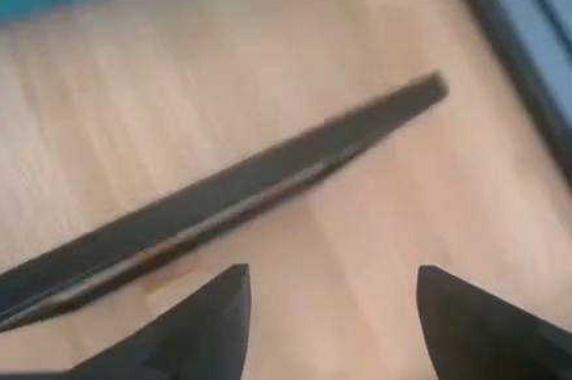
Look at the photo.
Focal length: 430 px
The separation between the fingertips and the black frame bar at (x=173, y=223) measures 6.9 cm.
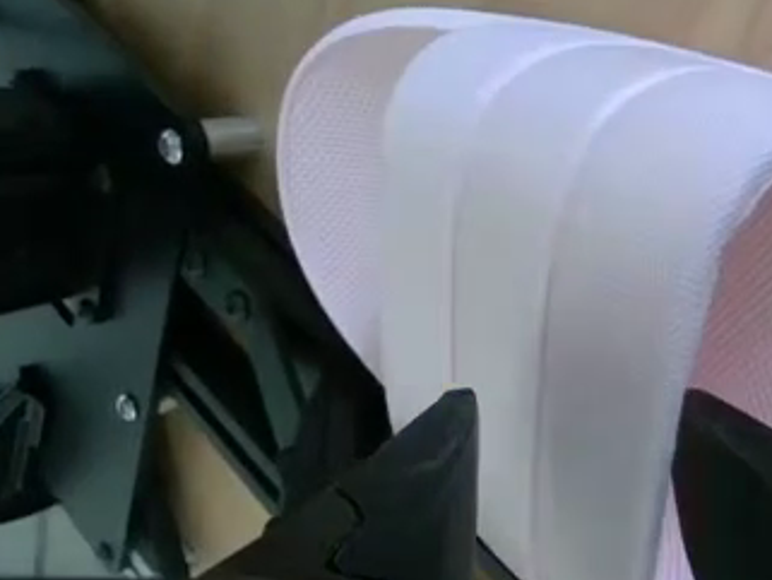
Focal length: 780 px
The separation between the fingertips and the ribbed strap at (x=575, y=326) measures 1.5 cm.
